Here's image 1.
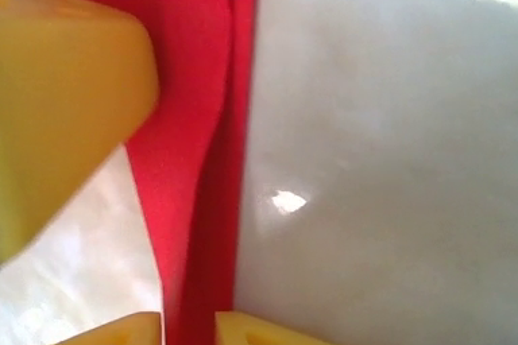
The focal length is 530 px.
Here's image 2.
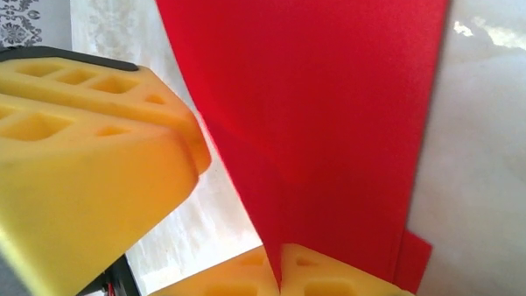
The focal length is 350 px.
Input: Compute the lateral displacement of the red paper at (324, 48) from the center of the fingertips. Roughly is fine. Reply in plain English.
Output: Estimate: 1 cm to the right.
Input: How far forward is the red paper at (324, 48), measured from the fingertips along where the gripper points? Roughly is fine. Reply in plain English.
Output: About 2 cm.
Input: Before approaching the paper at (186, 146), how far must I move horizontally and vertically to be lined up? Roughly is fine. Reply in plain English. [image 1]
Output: Needs 0 cm to the left and 3 cm up to point at the paper at (186, 146).
